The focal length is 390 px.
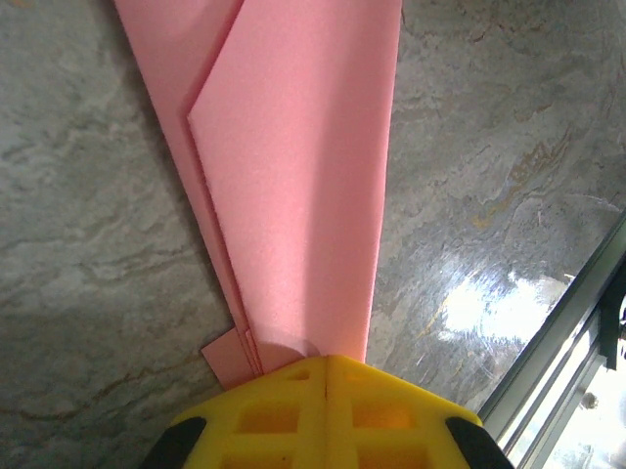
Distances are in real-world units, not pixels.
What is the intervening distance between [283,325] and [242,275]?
0.052ft

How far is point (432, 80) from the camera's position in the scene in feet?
0.329

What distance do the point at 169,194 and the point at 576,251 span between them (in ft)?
0.670

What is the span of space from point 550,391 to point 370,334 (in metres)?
0.172

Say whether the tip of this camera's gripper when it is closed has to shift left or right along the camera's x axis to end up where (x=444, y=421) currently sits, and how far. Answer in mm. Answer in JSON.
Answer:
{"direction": "right", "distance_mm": 19}

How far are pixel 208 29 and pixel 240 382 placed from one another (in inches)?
2.60

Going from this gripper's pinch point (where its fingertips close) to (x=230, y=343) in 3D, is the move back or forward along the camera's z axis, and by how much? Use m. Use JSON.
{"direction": "back", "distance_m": 0.017}

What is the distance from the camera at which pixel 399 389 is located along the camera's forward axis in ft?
0.238

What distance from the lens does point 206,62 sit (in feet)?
0.204

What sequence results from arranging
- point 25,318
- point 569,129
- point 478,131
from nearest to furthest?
point 25,318
point 478,131
point 569,129

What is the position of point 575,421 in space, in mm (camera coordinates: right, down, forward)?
(171, 124, 251)

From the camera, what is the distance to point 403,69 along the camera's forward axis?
0.093 metres

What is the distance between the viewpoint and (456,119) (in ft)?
0.360

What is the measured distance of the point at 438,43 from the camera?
0.325 feet

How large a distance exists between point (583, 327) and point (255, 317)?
238 millimetres

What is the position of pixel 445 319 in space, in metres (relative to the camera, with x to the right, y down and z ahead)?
(0.042, 0.028, 0.127)

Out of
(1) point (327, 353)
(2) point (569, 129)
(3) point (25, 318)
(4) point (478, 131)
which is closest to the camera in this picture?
(3) point (25, 318)

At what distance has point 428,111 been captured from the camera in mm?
102

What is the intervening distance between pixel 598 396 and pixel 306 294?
295mm

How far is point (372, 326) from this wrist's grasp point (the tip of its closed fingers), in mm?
20

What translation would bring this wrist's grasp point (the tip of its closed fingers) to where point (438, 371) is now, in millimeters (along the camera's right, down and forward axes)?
(40, 12, 38)

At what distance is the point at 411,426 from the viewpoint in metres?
0.064

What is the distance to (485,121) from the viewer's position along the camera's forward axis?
0.120 metres

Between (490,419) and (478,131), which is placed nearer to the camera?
(478,131)

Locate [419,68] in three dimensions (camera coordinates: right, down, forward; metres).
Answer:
(0.026, -0.042, 0.096)

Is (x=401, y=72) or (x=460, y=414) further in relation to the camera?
(x=401, y=72)
